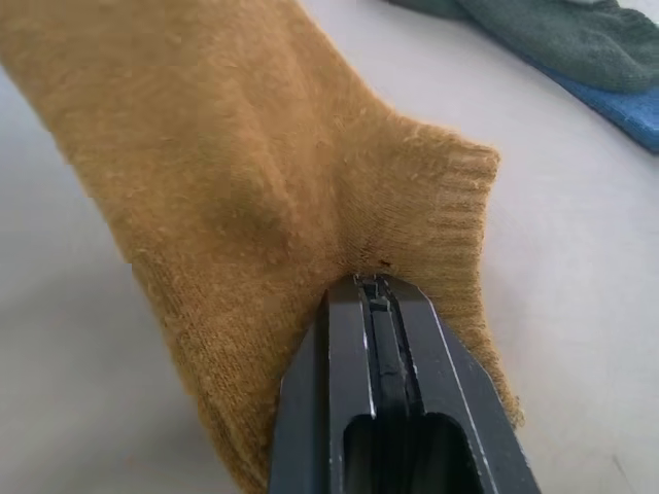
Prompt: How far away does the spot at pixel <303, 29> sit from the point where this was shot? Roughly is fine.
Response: 11 centimeters

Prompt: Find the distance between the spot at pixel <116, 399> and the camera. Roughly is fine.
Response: 8 centimeters

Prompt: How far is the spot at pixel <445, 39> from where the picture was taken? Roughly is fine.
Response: 19 centimeters

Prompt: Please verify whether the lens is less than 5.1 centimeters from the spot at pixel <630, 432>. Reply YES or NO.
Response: NO

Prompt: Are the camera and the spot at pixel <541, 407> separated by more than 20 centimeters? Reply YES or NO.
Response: NO

